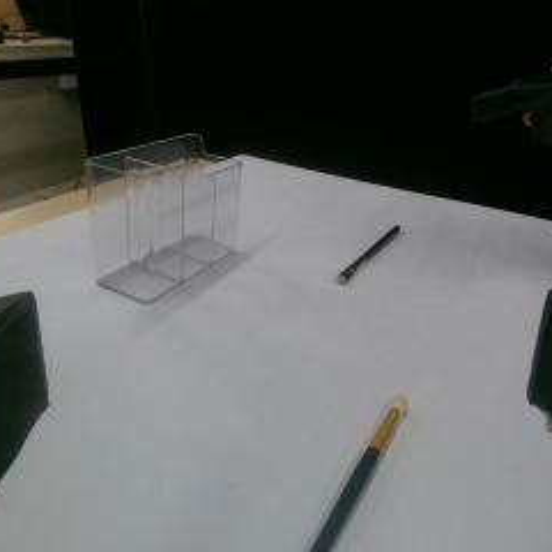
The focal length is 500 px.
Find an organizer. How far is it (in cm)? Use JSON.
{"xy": [164, 212], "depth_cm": 36.4}
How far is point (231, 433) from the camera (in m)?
0.27
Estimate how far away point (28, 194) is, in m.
1.78
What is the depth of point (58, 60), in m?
1.38
